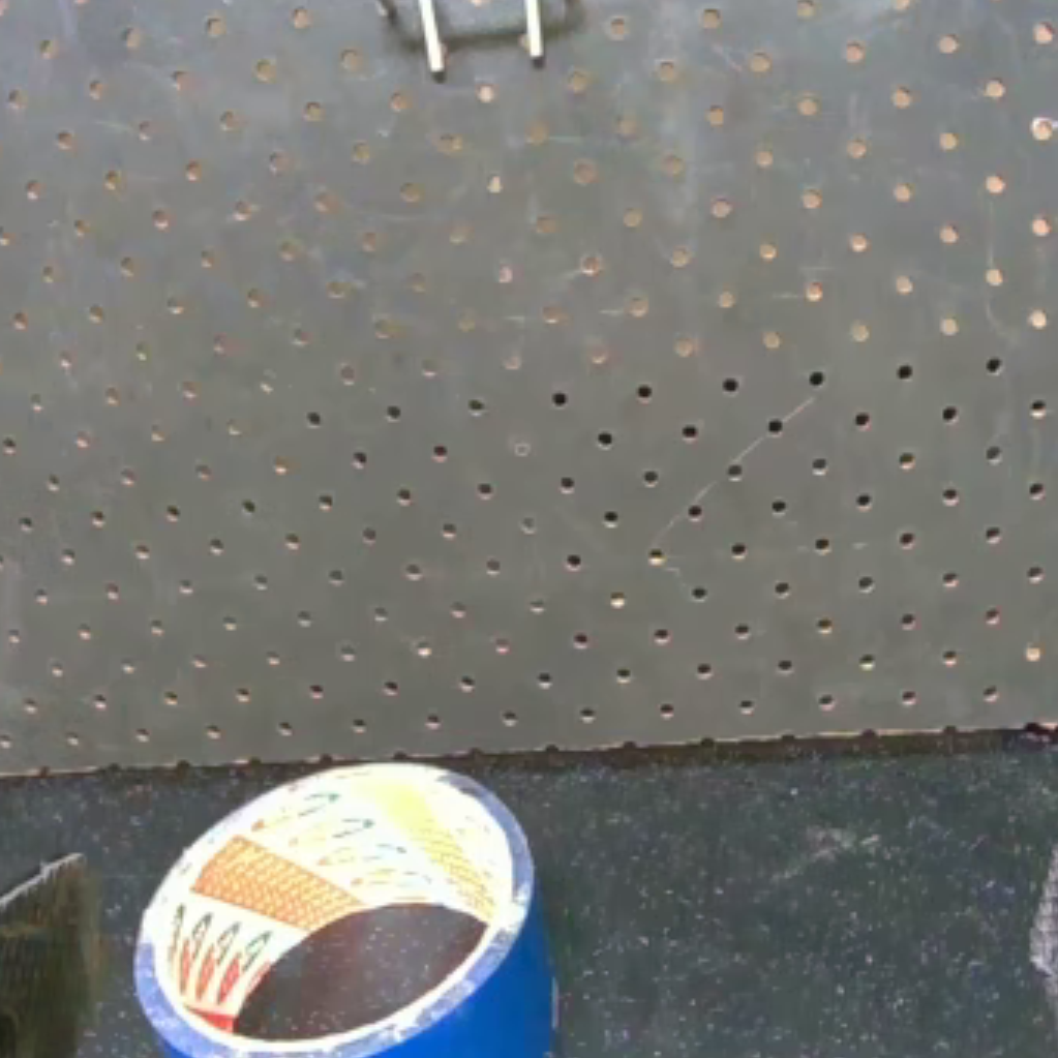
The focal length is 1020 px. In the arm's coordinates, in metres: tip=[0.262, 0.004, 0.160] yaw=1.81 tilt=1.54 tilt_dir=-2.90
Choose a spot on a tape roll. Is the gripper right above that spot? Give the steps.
Tape roll: at (342, 975)
Going straight down, the gripper lands: below the image
Gap right in the image ≈ -0.079 m
Gap up in the image ≈ 0.108 m
Image right, in the arm's axes = (cos(yaw), sin(yaw)) = (cos(1.81), sin(1.81)) = (-0.237, 0.972)
Image up, in the arm's axes = (-sin(yaw), cos(yaw)) = (-0.972, -0.237)
Move = gap right · image right + gap up · image up = -0.079 · (-0.237, 0.972) + 0.108 · (-0.972, -0.237) = (-0.086, -0.102) m
Target = tip + move = (0.262, 0.004) + (-0.086, -0.102) = (0.176, -0.098) m
Length of the move = √((-0.086)² + (-0.102)²) = 0.133 m
Lined up (within 0.02 m)? 0.133 ≥ 0.02, so no
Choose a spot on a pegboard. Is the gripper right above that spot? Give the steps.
Pegboard: at (860, 358)
Going straight down, the gripper lands: below the image
Gap right in the image ≈ 0.080 m
Gap up in the image ≈ 0.217 m
Image right, in the arm's axes = (cos(yaw), sin(yaw)) = (cos(1.81), sin(1.81)) = (-0.237, 0.972)
Image up, in the arm's axes = (-sin(yaw), cos(yaw)) = (-0.972, -0.237)
Move = gap right · image right + gap up · image up = 0.080 · (-0.237, 0.972) + 0.217 · (-0.972, -0.237) = (-0.230, 0.026) m
Target = tip + move = (0.262, 0.004) + (-0.230, 0.026) = (0.032, 0.030) m
Length of the move = √((-0.230)² + 0.026²) = 0.231 m
Lined up (within 0.02 m)? 0.231 ≥ 0.02, so no
